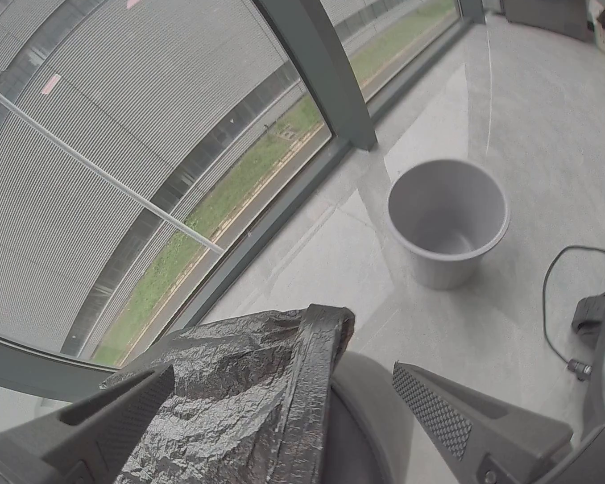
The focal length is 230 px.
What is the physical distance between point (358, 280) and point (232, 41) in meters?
0.717

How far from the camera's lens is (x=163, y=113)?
45.4cm

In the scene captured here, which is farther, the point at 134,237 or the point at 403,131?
the point at 403,131

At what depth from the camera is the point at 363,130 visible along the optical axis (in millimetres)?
743

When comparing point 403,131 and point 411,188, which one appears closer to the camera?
point 411,188

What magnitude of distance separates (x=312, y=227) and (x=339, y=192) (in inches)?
6.19

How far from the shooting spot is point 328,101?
26.63 inches

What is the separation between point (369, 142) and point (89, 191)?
0.864m

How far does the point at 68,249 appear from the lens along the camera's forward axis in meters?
0.417

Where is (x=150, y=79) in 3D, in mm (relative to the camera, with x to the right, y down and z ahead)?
(-339, -380, 398)

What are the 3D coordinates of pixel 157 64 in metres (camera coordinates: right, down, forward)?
(-0.321, -0.415, 0.392)

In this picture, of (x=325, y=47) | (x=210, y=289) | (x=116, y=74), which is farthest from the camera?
(x=210, y=289)

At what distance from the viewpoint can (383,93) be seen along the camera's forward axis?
0.860 meters

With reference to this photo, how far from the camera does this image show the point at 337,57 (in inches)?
21.55

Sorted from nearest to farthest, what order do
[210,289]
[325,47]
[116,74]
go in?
[116,74] < [325,47] < [210,289]

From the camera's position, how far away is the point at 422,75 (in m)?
0.912

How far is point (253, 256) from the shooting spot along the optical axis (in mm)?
781

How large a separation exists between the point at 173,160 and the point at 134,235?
0.764 feet

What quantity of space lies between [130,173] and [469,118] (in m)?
1.091

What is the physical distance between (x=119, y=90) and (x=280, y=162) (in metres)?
0.509

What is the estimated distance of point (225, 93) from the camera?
1.737ft

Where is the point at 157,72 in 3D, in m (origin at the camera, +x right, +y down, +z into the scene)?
(-0.323, -0.400, 0.401)
